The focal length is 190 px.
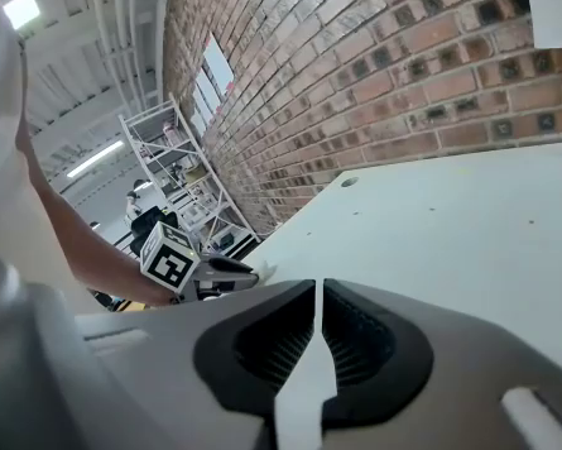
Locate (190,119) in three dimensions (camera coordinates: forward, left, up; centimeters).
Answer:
(177.1, 100.0, 105.4)

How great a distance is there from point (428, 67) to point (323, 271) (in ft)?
1.563

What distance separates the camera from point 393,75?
310 mm

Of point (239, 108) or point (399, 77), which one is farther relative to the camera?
point (239, 108)

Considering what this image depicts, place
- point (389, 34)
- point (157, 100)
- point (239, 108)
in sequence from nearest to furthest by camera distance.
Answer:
point (389, 34)
point (239, 108)
point (157, 100)

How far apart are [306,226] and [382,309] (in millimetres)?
399

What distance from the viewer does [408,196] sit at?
0.323 m

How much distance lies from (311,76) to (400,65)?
11.52 inches

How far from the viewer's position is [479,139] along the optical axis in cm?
25.2

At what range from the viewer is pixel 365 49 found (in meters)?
0.312

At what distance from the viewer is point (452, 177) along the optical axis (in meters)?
0.275

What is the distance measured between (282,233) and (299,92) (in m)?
0.484

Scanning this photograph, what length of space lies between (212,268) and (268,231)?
1657 mm

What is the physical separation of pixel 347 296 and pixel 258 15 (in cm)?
85.4

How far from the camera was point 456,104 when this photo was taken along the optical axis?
0.246 m

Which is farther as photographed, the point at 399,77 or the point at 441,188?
the point at 399,77

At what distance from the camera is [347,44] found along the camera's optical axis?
33.4 cm

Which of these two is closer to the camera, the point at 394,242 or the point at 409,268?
the point at 409,268

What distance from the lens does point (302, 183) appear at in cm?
93.3

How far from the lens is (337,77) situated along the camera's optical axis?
423 mm

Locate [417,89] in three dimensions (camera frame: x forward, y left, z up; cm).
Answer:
(29.1, -30.4, 30.5)

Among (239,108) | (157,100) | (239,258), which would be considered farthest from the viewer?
(157,100)

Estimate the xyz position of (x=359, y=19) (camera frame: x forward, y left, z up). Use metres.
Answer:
(0.265, -0.164, 0.482)
